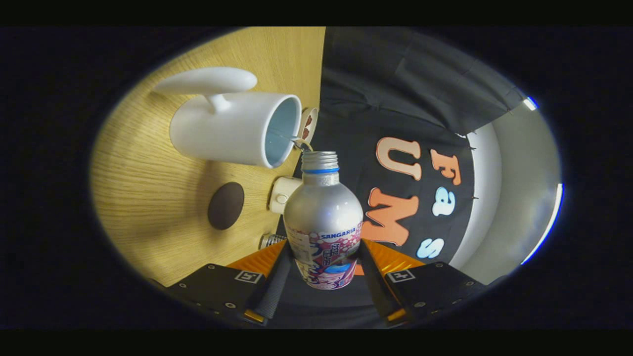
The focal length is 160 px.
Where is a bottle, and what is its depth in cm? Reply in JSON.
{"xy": [324, 209], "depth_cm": 10.4}
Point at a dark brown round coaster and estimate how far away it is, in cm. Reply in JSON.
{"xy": [218, 206], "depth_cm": 19.3}
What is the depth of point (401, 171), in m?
0.793
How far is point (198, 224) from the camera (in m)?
0.149
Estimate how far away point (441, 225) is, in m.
0.745
